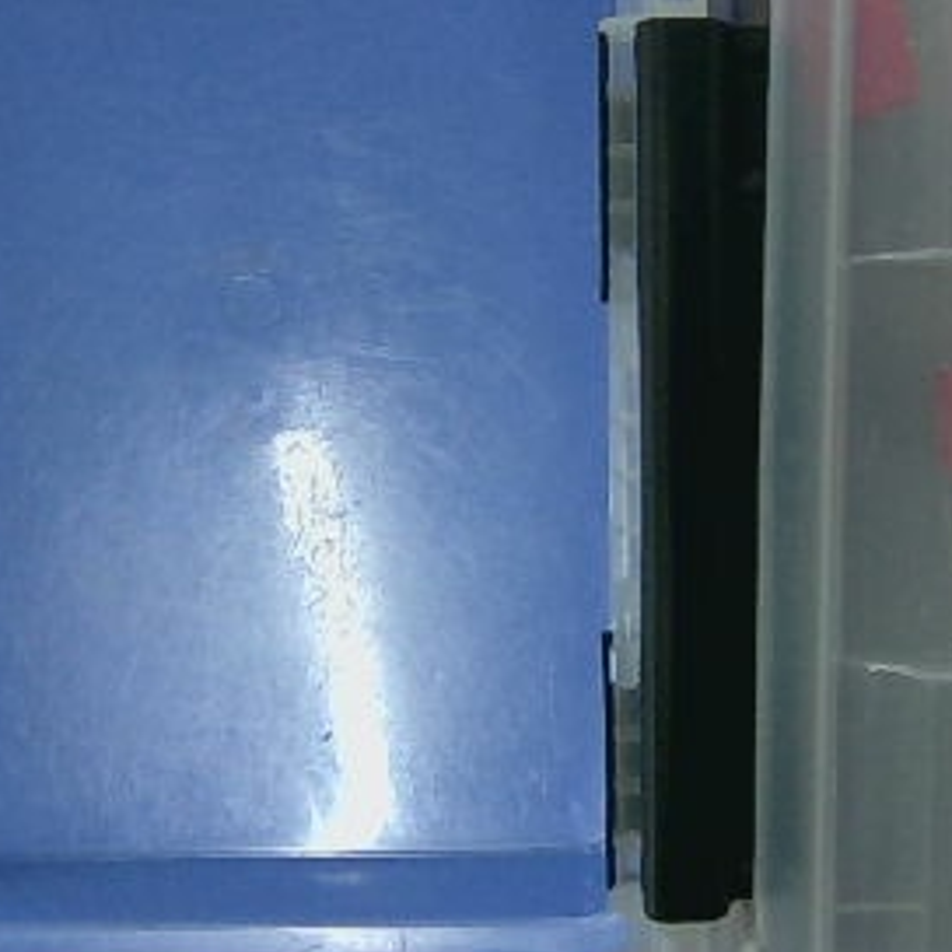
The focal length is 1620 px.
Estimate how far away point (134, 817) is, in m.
0.501
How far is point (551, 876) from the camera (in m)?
0.495
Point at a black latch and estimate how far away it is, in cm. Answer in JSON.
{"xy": [698, 463], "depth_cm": 31.8}
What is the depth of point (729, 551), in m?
0.321
